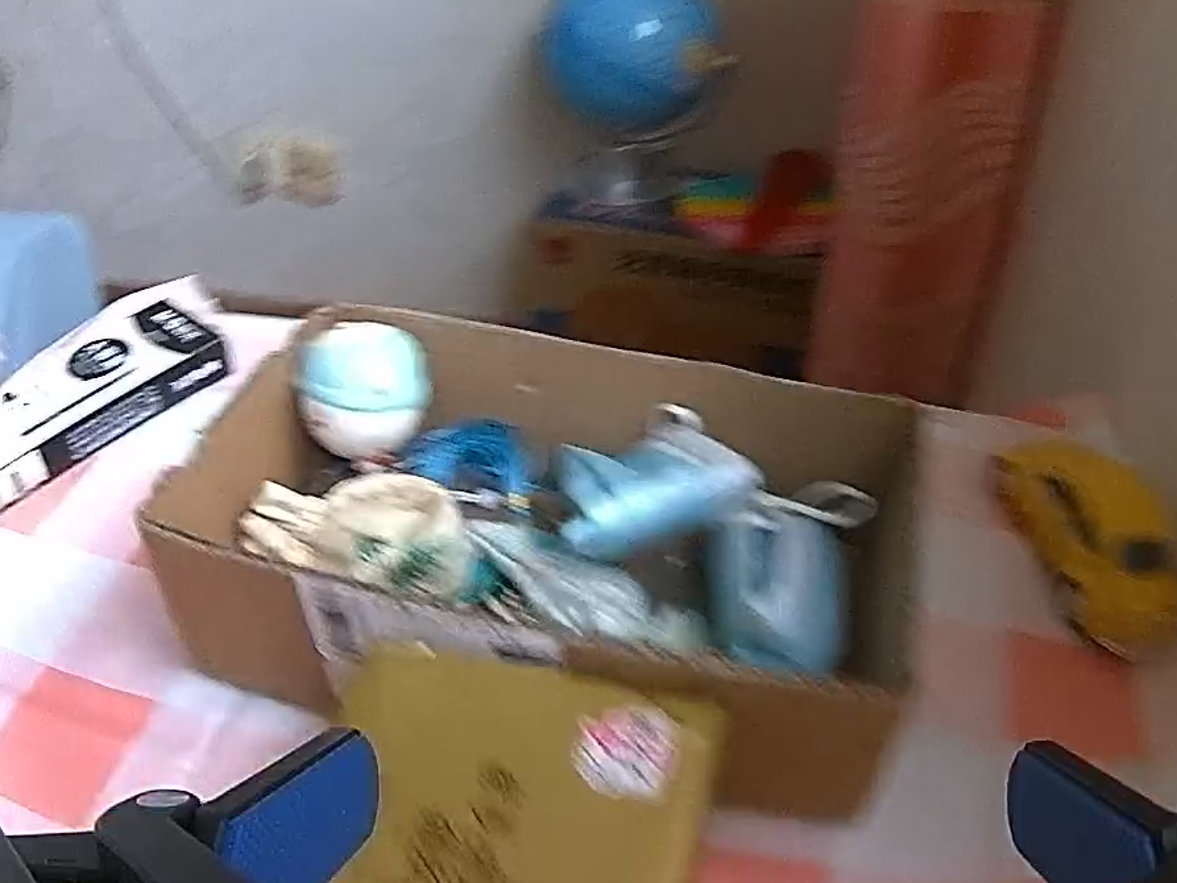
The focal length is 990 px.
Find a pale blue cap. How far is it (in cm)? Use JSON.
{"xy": [361, 382], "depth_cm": 32.5}
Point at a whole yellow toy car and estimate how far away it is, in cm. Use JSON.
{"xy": [1093, 552], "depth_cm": 35.0}
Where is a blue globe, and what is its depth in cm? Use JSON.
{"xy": [630, 42], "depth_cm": 92.7}
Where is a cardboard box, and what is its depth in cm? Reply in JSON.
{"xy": [545, 365], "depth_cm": 35.3}
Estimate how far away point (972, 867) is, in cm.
27.5
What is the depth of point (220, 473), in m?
0.29
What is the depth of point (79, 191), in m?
1.31
